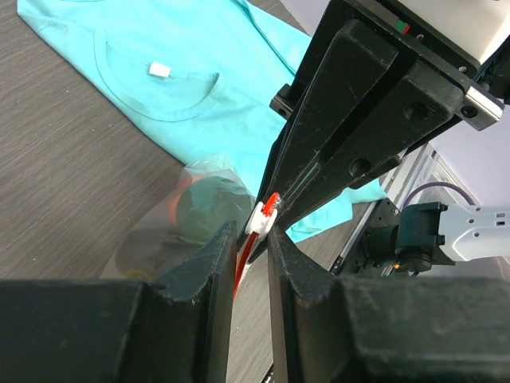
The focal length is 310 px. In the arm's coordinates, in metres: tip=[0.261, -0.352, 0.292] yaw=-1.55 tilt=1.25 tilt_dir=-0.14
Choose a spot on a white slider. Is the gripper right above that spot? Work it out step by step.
White slider: at (259, 220)
Spot straight below the gripper: (245, 230)
Error right in the image ≈ 0.005 m
Error up in the image ≈ 0.005 m
Image right, in the arm's axes = (cos(yaw), sin(yaw)) = (cos(-1.55), sin(-1.55)) = (0.021, -1.000)
Image up, in the arm's axes = (-sin(yaw), cos(yaw)) = (1.000, 0.021)
Move = error right × image right + error up × image up = 0.005 × (0.021, -1.000) + 0.005 × (1.000, 0.021) = (0.005, -0.005) m
Goal = tip + move = (0.261, -0.352) + (0.005, -0.005) = (0.266, -0.357) m
Length of the move = √(0.005² + (-0.005)²) = 0.007 m
Lined up (within 0.02 m)? 0.007 < 0.02, so yes
